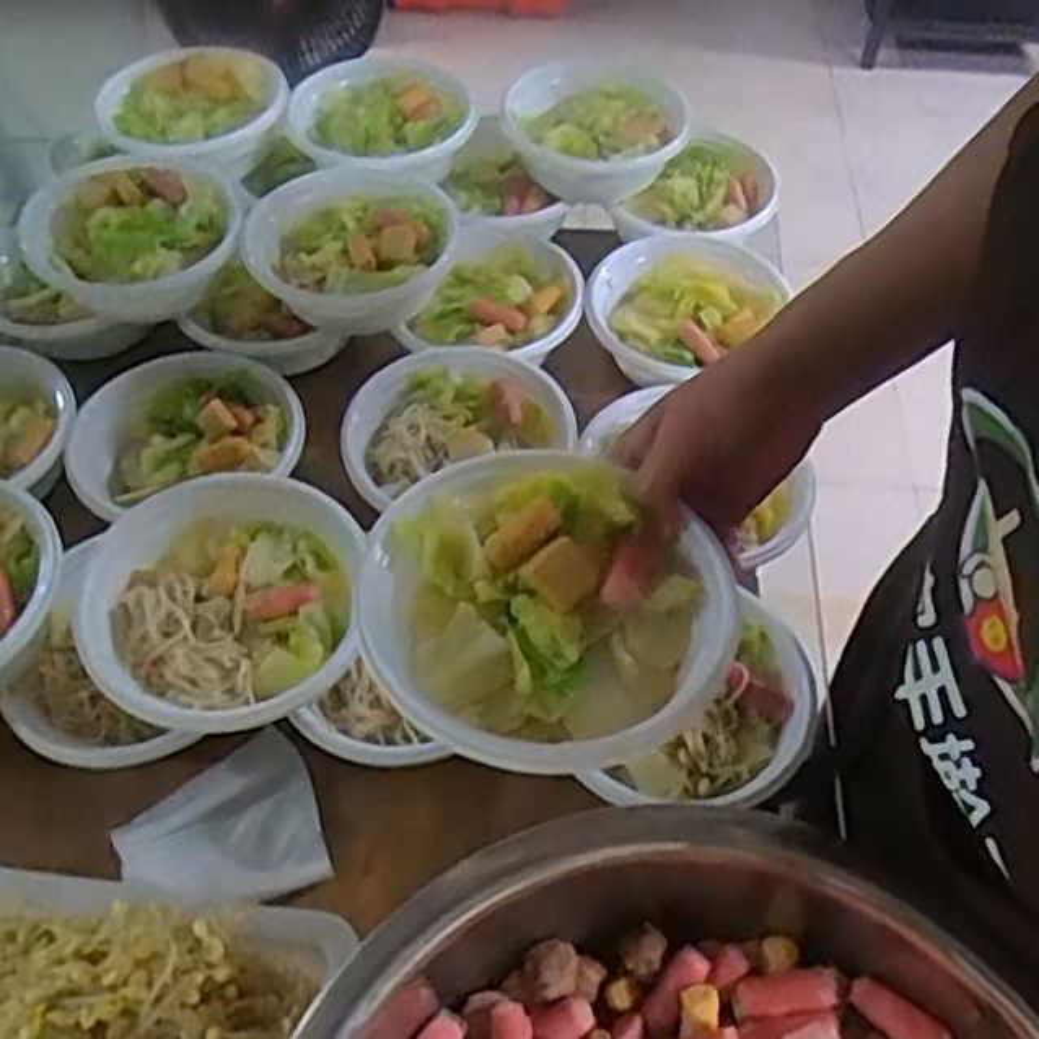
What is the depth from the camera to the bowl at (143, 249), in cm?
75.5
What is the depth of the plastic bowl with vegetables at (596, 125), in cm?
88.3
